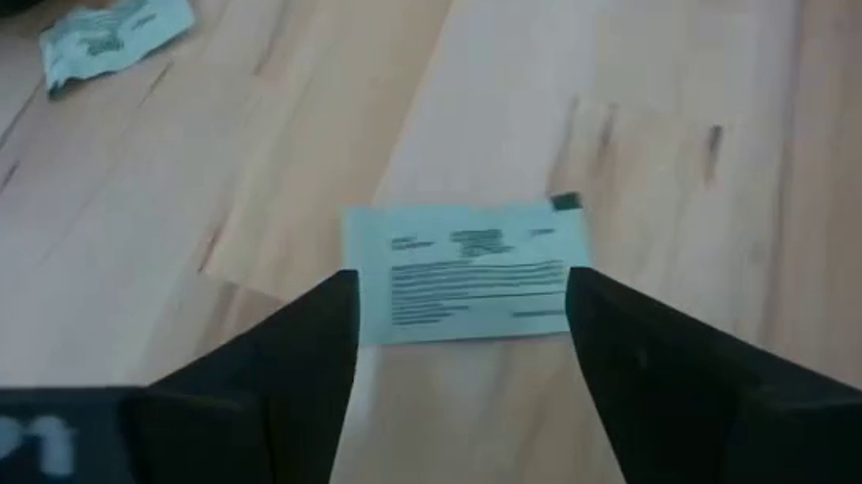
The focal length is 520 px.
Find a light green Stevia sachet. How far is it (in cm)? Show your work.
Position in the image: (466, 273)
Opposite edges: (464, 203), (470, 337)
Size in the image = sqrt((470 - 464)^2 + (337 - 203)^2) = 134 px
Physical size ≈ 3.4 cm
Distance from the camera = focal length * physical size / size in the image = 520 * 3.4 / 134 = 13.2 cm
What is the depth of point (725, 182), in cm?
12.8
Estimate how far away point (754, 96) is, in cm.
13.6
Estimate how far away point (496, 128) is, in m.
0.143
